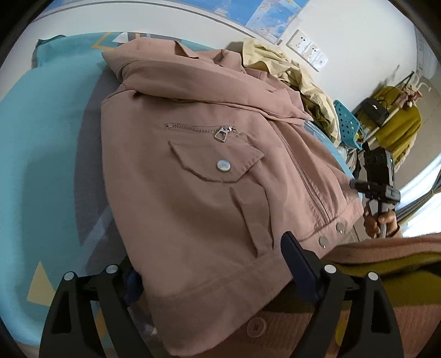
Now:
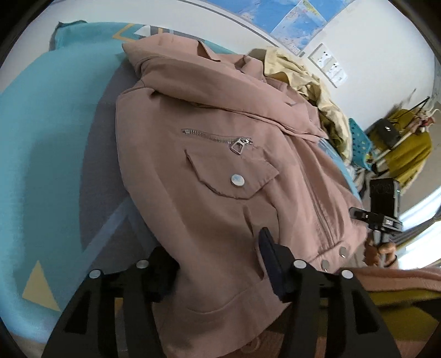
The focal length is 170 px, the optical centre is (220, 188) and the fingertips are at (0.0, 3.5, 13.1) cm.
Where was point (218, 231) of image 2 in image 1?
[207, 214]
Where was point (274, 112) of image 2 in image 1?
[255, 100]
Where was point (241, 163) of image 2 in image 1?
[225, 150]
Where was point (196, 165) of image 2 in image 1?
[181, 155]
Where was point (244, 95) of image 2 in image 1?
[223, 86]
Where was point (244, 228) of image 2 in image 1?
[233, 209]
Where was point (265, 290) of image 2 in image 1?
[261, 269]
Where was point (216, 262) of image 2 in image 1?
[205, 244]
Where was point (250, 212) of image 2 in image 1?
[237, 193]
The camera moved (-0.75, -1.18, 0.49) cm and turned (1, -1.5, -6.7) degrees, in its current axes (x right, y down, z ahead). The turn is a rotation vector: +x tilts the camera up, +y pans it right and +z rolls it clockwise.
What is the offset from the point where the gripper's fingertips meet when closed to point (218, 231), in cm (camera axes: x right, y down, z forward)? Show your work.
Same point in image 1: (207, 214)
Lens distortion: too large to triangulate
Depth by eye ~ 13.0 cm
Right of the camera = (x - centre x) * depth / focal length = (218 - 220) * 13.0 / 170 = -0.2 cm
Down from the camera = (y - centre y) * depth / focal length = (231 - 188) * 13.0 / 170 = 3.3 cm
From the fingertips = (right, down, depth) - fingertips = (-0.2, 3.3, 13.0) - (0.0, 3.5, 13.1) = (-0.2, -0.2, -0.1) cm
Would closing now pinch that exact spot? yes
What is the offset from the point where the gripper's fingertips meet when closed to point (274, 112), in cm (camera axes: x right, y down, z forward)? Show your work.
Same point in image 1: (255, 100)
Lens distortion: too large to triangulate
Depth by eye ~ 24.3 cm
Right of the camera ~ 8.6 cm
Down from the camera ~ -12.1 cm
From the fingertips = (right, down, depth) - fingertips = (8.6, -12.1, 24.3) - (0.0, 3.5, 13.1) = (8.6, -15.6, 11.2) cm
Would closing now pinch that exact spot? no
